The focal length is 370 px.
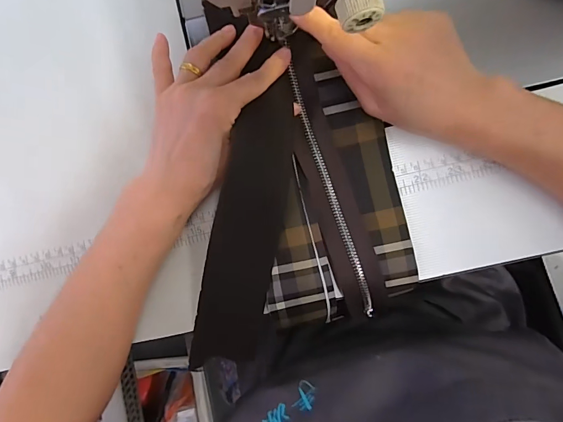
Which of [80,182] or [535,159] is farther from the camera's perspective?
[80,182]

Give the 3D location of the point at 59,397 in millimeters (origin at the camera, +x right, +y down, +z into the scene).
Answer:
(-147, 123, 240)

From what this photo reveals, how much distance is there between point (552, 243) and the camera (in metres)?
0.28

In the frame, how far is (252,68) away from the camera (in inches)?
10.54

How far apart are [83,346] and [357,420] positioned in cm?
18.4

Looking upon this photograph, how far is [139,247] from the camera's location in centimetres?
24.8

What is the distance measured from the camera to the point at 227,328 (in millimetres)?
284

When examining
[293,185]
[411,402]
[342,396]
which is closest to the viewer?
[411,402]

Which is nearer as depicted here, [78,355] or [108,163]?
[78,355]

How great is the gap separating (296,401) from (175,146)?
0.594ft

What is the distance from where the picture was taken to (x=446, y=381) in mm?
206

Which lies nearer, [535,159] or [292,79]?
[535,159]

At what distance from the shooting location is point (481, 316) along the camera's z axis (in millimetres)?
421

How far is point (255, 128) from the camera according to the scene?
0.26 m

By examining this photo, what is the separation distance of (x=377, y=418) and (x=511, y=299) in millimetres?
332

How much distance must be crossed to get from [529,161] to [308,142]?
0.480 feet

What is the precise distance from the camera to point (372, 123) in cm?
28.4

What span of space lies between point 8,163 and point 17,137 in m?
0.02

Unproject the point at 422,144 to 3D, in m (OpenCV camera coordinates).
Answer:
(0.107, -0.051, 0.285)

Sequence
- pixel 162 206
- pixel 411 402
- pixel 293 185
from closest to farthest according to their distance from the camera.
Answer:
pixel 411 402 → pixel 162 206 → pixel 293 185

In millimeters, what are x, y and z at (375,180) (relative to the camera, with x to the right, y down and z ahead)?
(72, -23, 285)

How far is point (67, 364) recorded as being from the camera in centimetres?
24.4

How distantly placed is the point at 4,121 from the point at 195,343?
238 mm
